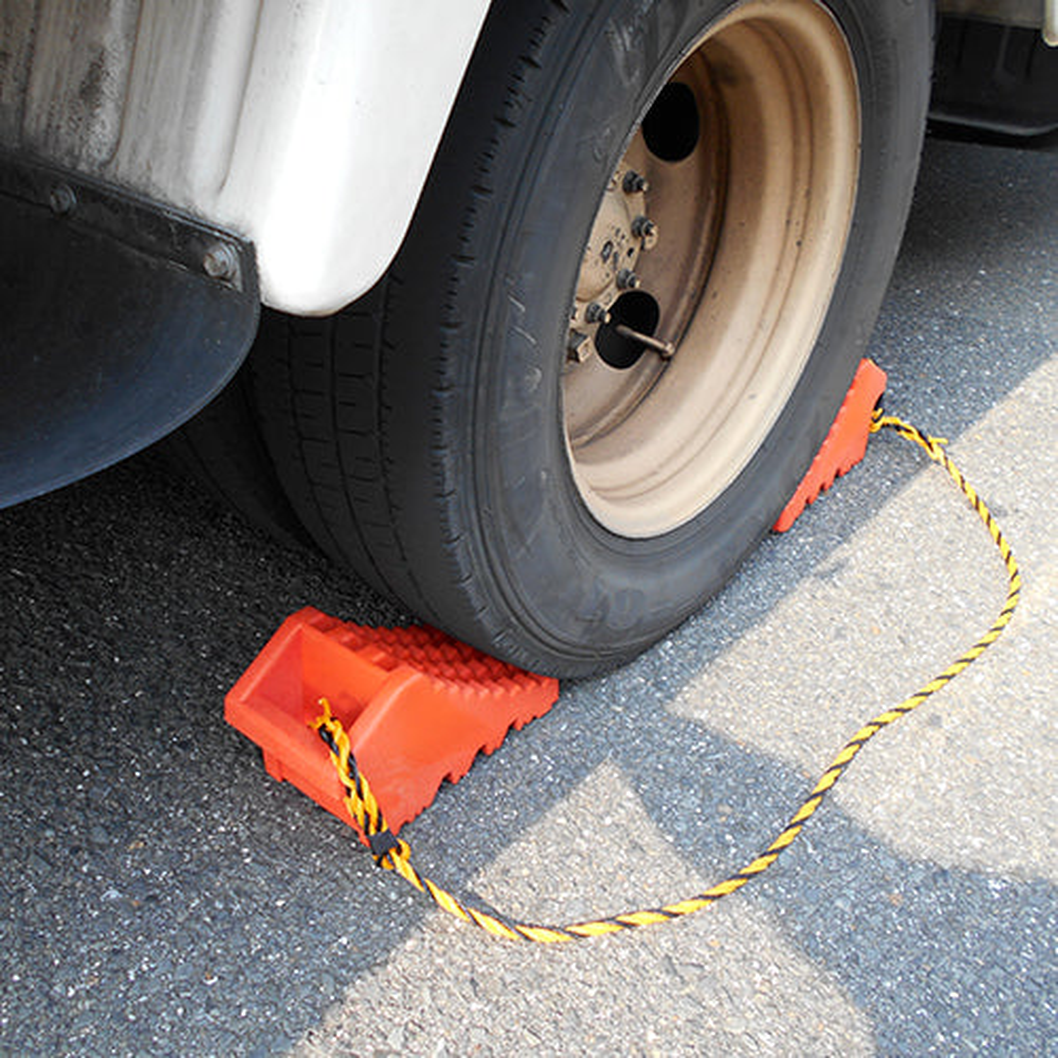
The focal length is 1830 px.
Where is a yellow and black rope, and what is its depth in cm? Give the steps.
Pixel: (752, 868)
Edges: (415, 887), (1018, 595)
Size in the image = √((1018 − 415)² + (887 − 595)²) = 670 px
Real size ≈ 75.0 cm
Distance from the camera = focal length × real size / size in the image = 1830 × 75.0 / 670 = 204.9 cm
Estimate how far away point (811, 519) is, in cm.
275.0
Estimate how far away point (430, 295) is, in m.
1.84
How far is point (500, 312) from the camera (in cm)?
186.8
